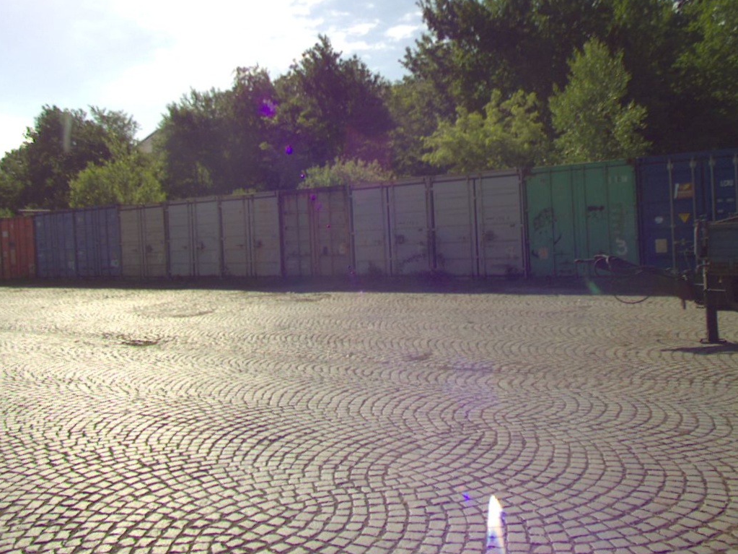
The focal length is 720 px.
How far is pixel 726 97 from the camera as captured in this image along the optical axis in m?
36.5

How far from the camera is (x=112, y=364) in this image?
9192mm

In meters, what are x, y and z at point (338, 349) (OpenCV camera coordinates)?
(-0.42, 0.94, 9.78)

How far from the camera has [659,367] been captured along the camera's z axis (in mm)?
7406

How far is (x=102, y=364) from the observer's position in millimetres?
9041

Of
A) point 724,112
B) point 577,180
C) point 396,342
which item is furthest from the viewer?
point 724,112

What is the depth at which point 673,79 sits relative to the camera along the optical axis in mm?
35688

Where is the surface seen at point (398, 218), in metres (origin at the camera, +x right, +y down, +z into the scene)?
(0.75, -1.47, 18.45)

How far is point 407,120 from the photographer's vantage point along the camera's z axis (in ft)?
137

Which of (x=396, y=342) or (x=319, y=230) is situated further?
(x=319, y=230)

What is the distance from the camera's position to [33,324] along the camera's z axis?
1466 cm

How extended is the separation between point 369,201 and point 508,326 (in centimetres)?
889

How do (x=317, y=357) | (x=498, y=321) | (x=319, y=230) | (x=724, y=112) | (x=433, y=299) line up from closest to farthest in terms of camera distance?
(x=317, y=357)
(x=498, y=321)
(x=433, y=299)
(x=319, y=230)
(x=724, y=112)

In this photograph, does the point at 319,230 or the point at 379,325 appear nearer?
the point at 379,325

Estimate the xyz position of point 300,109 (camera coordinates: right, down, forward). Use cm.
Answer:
(-388, -921, 4013)

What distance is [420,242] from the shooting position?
18165 mm

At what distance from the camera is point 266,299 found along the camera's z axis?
16947mm

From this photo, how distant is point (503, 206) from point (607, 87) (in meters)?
7.86

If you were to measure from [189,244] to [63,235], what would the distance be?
6.74 metres

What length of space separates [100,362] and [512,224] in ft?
33.8

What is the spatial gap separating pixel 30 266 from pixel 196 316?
16.1m

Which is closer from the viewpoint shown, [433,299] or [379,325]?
[379,325]

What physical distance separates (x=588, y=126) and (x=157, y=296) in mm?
13985
